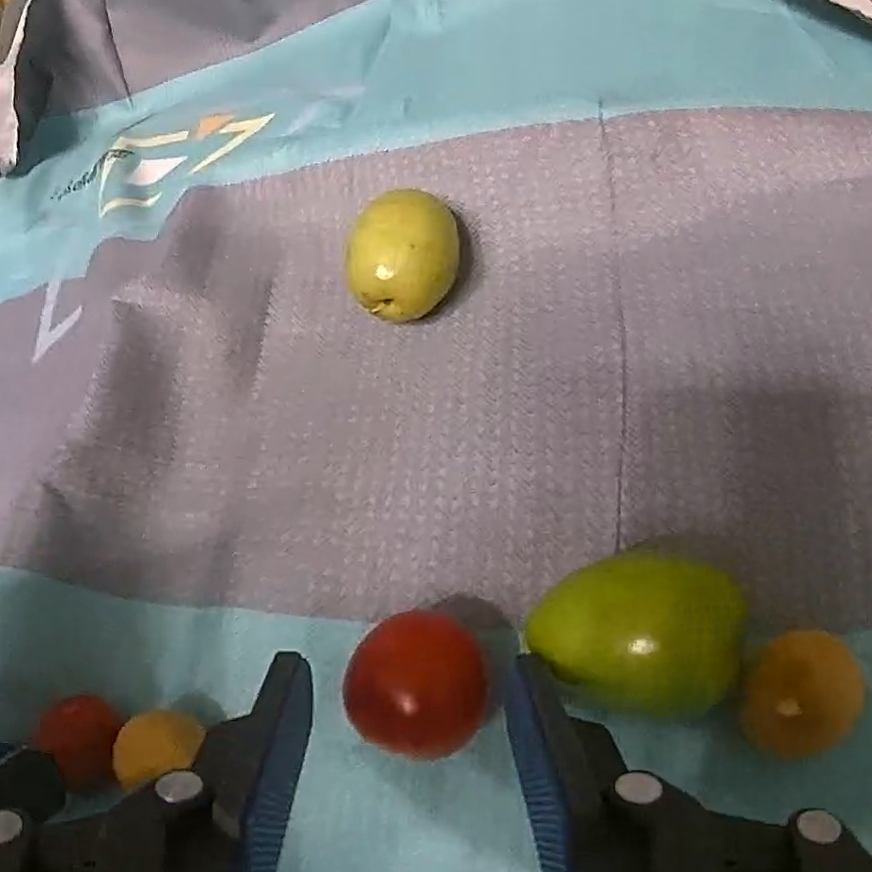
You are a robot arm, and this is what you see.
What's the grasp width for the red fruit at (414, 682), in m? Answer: 0.031 m
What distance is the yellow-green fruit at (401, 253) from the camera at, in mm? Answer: 167 mm
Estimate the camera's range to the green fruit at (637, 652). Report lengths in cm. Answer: 10.5 cm
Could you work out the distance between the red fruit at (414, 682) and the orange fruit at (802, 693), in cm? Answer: 7.6 cm
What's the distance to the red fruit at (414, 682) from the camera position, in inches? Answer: 4.7 in
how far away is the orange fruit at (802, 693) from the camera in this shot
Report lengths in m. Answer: 0.095 m
